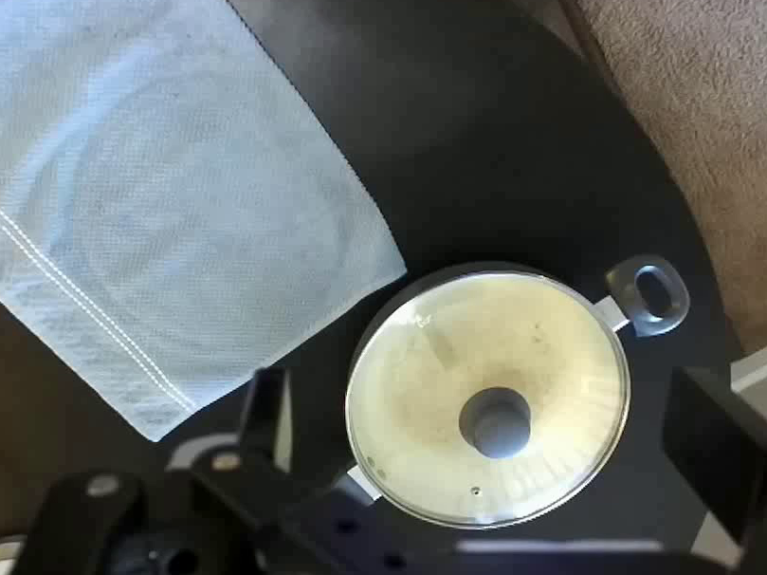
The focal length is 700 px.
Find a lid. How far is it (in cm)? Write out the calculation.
Pixel: (486, 393)
Opposite edges: (357, 460), (617, 339)
Size in the image = √((617 - 357)² + (460 - 339)²) = 287 px
Physical size ≈ 27.2 cm
Depth = focal length · physical size / size in the image = 700 · 27.2 / 287 = 66.3 cm
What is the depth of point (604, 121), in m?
0.636
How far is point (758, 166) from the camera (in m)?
1.435
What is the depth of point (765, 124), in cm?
140.0
